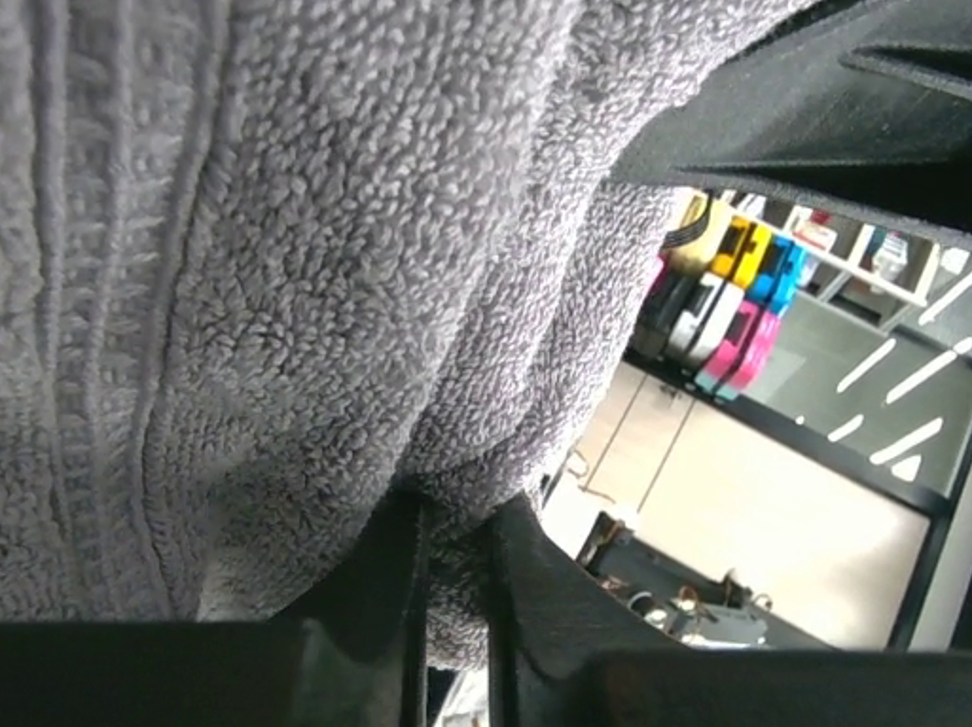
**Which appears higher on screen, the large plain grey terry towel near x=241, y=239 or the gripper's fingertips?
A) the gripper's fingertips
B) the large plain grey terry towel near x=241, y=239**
B

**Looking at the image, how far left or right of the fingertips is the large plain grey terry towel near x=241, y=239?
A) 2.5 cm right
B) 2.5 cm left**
B

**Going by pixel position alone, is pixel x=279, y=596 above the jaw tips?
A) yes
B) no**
B

